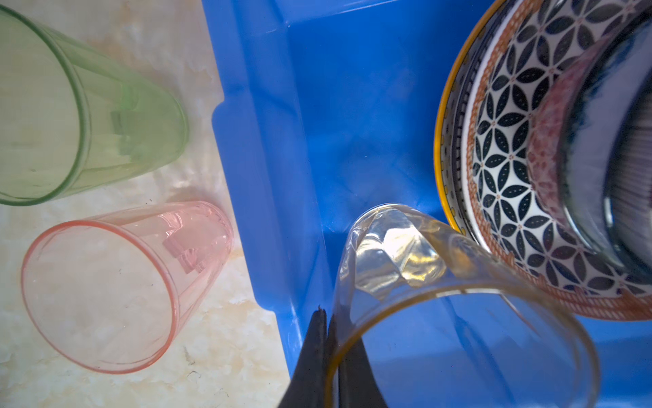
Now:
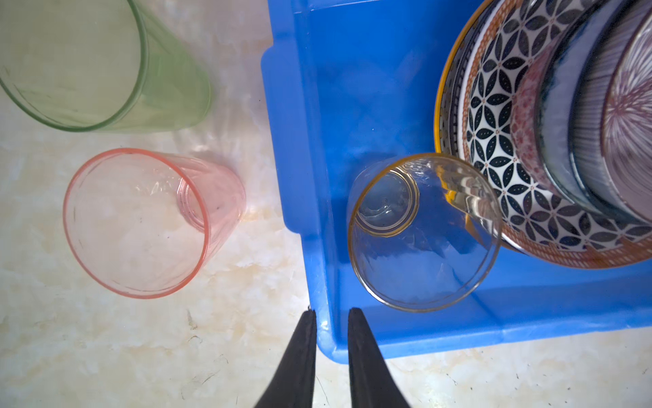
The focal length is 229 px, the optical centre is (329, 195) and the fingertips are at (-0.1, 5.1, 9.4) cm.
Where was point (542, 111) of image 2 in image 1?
[568, 155]
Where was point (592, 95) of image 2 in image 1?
[640, 150]
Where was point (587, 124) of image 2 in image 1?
[632, 187]
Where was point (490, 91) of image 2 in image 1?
[502, 111]
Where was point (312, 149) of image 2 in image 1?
[282, 205]
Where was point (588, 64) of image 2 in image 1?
[635, 105]
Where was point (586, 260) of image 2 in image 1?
[621, 310]
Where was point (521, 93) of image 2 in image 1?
[541, 118]
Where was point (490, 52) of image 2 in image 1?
[501, 67]
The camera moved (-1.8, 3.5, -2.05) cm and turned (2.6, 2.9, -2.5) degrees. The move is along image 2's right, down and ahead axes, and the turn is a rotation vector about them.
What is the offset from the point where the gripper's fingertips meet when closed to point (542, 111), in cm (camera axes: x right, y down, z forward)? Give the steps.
Match in image 1: (568, 155)
Lens distortion: small
Corrected for the turn = (568, 155) rotated by (-2.6, -2.9, 2.5) degrees = (545, 177)
Disparity in y = 177 − 111 = 66 px
Pixels from centre = 177 − 195 = -18 px
Depth = (focal length × move down − pixels from centre × move ahead) ÷ disparity = (229 × 3.5 − (-18) × (-2.05)) ÷ 66 = (801.5 − 36.9) ÷ 66 = 764.6 ÷ 66 = 11.6 cm
Right of the camera ≈ 10.8 cm
Down from the camera ≈ -4.0 cm
From the fingertips = (right, down, depth) − fingertips = (10.8, -4.0, 11.6) − (-0.1, 5.1, 9.4) = (10.9, -9.1, 2.2) cm
If I closed now, would that point be between the fingertips? no
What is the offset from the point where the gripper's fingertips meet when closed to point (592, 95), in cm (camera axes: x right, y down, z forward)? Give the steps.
Match in image 1: (640, 150)
Lens distortion: small
Corrected for the turn = (640, 150) rotated by (-2.6, -2.9, 2.5) degrees = (609, 176)
Disparity in y = 176 − 95 = 81 px
Pixels from centre = 176 − 195 = -19 px
Depth = (focal length × move down − pixels from centre × move ahead) ÷ disparity = (229 × 3.5 − (-19) × (-2.05)) ÷ 81 = (801.5 − 38.95) ÷ 81 = 762.55 ÷ 81 = 9.4 cm
Right of the camera ≈ 10.9 cm
Down from the camera ≈ -3.9 cm
From the fingertips = (right, down, depth) − fingertips = (10.9, -3.9, 9.4) − (-0.1, 5.1, 9.4) = (11.0, -9.0, 0.0) cm
If I closed now, would that point be between the fingertips? no
